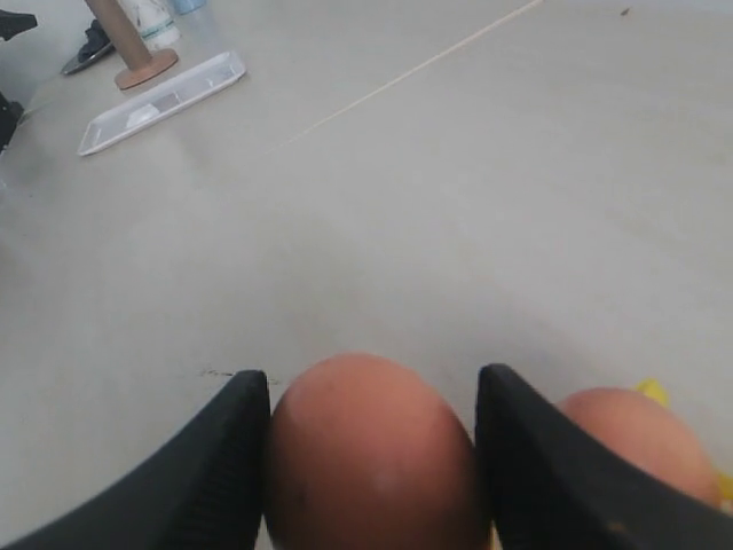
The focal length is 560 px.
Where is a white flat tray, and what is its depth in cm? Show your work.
Position in the image: (162, 103)
Opposite edges: (80, 142), (242, 61)
Apparent span = √((242 − 80)² + (142 − 61)²) = 181 px
Actual span ≈ 26.3 cm
Distance = focal length × actual span / apparent span = 560 × 26.3 / 181 = 81.4 cm
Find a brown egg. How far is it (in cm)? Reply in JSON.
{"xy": [372, 446], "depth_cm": 9.5}
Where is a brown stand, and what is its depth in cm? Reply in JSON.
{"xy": [132, 56], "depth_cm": 107.1}
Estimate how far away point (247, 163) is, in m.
0.53
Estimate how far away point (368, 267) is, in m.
0.34
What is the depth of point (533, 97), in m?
0.42
